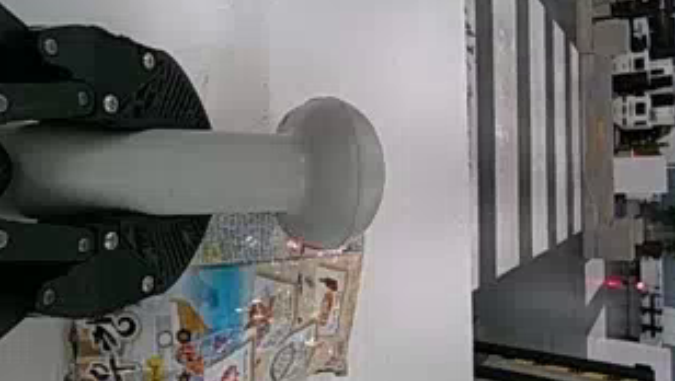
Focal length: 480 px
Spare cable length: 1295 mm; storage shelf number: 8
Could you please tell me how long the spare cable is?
The spare cable is 1295 mm long.
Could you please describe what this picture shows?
A black robotic gripper holds a pale grey, rounded-headed object above a white surface, with a colourful printed package lying beneath it and a cluttered room in the background.
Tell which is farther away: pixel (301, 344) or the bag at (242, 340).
pixel (301, 344)
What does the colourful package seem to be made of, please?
Shiny, printed plastic
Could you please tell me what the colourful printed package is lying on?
A white surface
